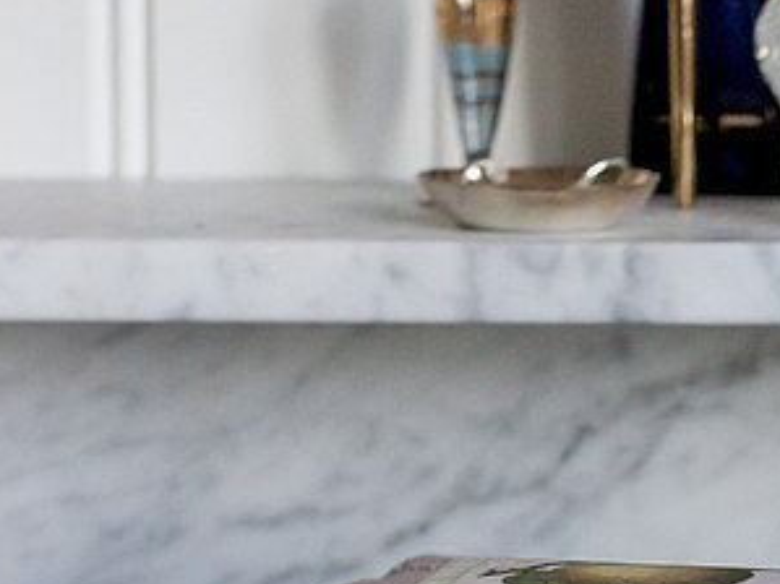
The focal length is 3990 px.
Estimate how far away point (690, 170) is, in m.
1.08
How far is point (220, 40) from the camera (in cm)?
116.1
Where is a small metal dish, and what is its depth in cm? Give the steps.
Location: (541, 199)
Edge pixels: (429, 199), (650, 194)
Size in the image = √((650 − 429)² + (199 − 194)²) = 221 px
Physical size ≈ 5.6 cm
Distance from the camera = focal length × physical size ÷ size in the image = 3990 × 5.6 ÷ 221 = 101.1 cm
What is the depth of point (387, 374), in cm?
112.5
